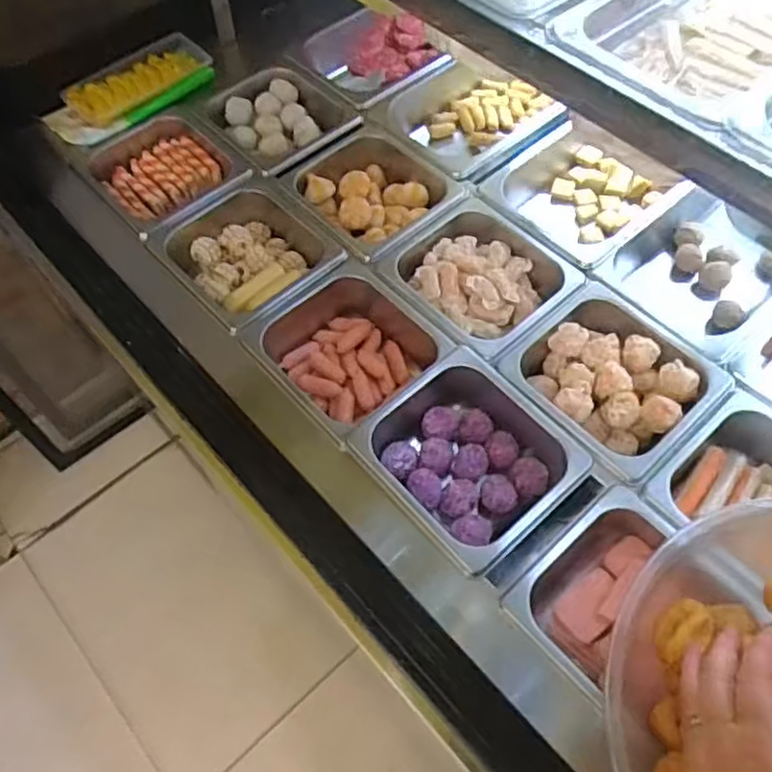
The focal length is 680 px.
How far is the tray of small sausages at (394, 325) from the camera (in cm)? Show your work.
Endpoints: (286, 392), (400, 296)
Real size ≈ 15.5 cm
Size in pixels = sqrt((400 - 286)^2 + (392 - 296)^2) = 149 px
Depth = focal length * real size / size in pixels = 680 * 15.5 / 149 = 70.7 cm
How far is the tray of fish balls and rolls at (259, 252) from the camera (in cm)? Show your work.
Endpoints: (146, 243), (346, 257)
Real size ≈ 22.5 cm
Size in pixels = sqrt((346 - 146)^2 + (257 - 243)^2) = 200 px
Depth = focal length * real size / size in pixels = 680 * 22.5 / 200 = 76.5 cm
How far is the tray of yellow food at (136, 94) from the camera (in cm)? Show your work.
Endpoints: (53, 132), (207, 53)
Real size ≈ 22.5 cm
Size in pixels = sqrt((207 - 53)^2 + (132 - 53)^2) = 173 px
Depth = focal length * real size / size in pixels = 680 * 22.5 / 173 = 88.4 cm
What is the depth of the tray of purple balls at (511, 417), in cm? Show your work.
Endpoints: (402, 389), (535, 527)
Real size ≈ 18.3 cm
Size in pixels = sqrt((535 - 402)^2 + (527 - 389)^2) = 192 px
Depth = focal length * real size / size in pixels = 680 * 18.3 / 192 = 64.8 cm
